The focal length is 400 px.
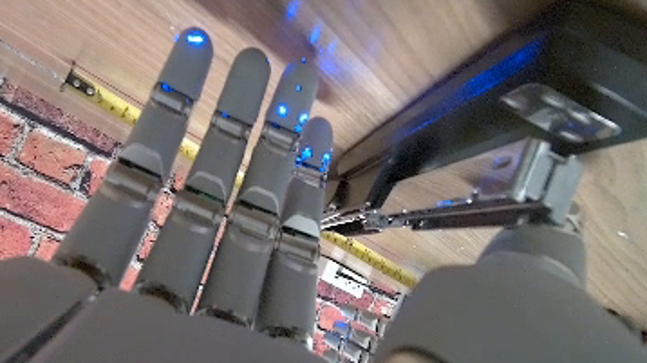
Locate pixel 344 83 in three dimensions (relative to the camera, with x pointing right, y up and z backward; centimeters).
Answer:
(0.6, 3.4, -16.0)

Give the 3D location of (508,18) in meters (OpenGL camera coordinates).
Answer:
(0.041, 0.034, -0.104)

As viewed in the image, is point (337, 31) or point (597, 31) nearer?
point (597, 31)

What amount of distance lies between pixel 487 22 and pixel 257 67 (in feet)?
0.208

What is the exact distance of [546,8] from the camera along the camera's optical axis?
0.097 meters

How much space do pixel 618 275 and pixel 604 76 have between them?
7.10 inches

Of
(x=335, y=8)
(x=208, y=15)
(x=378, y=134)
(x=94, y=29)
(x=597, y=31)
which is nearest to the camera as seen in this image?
(x=597, y=31)

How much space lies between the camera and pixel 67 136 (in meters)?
0.592

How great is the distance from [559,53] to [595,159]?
63 millimetres

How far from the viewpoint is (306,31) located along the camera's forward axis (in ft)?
0.449

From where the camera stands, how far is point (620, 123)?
100 mm

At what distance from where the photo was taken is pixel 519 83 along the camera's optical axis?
0.103 m

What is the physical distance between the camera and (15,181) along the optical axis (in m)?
0.546

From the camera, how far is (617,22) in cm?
9.3

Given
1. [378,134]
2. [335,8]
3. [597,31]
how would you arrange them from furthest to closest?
[378,134] → [335,8] → [597,31]

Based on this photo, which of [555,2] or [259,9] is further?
[259,9]

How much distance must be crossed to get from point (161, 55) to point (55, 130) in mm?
498

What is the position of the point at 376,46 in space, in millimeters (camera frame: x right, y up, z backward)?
(15, 38, -132)

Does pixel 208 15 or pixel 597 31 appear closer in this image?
pixel 597 31

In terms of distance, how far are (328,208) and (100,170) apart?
1.799ft

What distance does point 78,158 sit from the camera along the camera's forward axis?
60.4 cm

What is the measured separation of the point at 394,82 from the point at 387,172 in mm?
41

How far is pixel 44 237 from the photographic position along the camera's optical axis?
0.574 m
